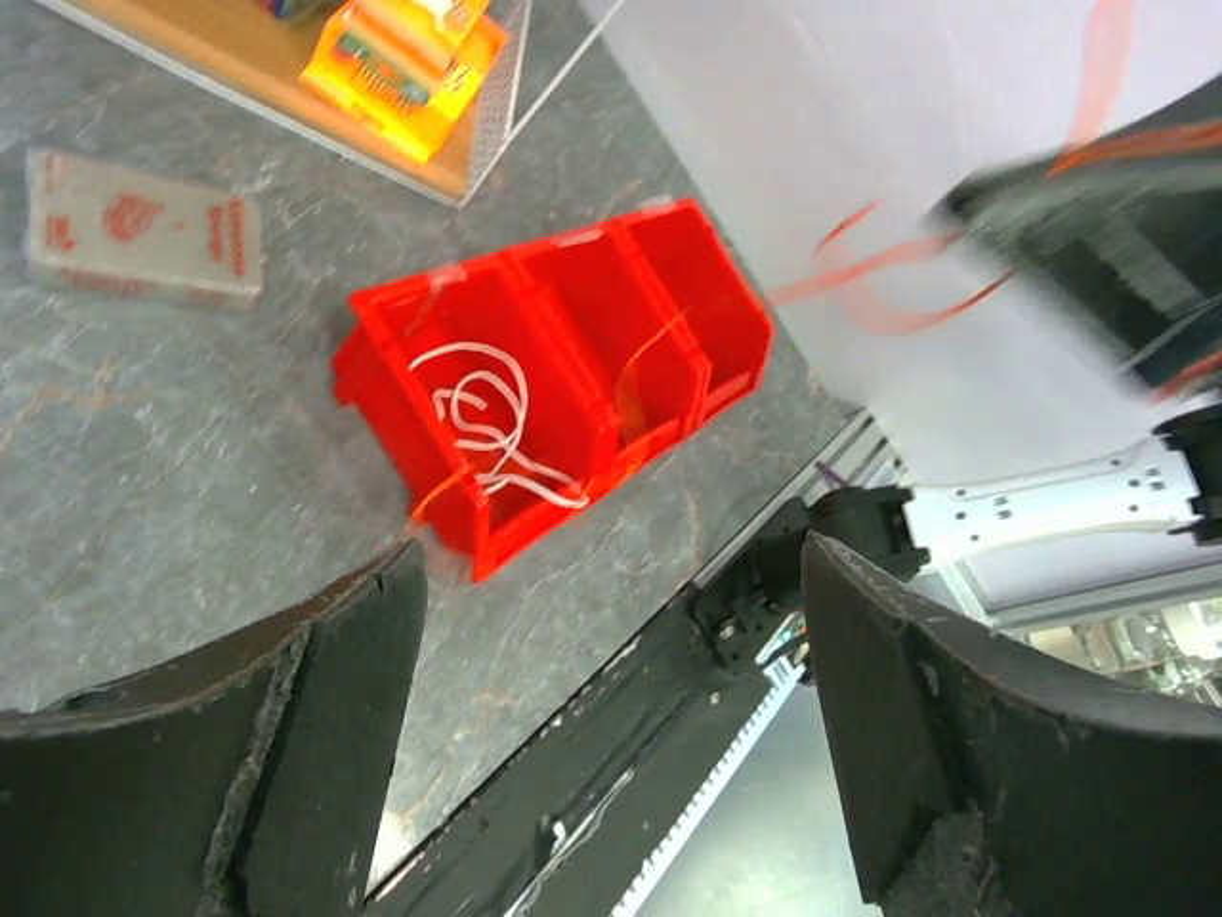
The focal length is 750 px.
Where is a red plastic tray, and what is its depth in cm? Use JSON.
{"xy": [634, 325], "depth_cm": 59.6}
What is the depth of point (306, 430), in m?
0.45
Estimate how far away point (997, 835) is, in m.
0.07
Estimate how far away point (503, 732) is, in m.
0.46
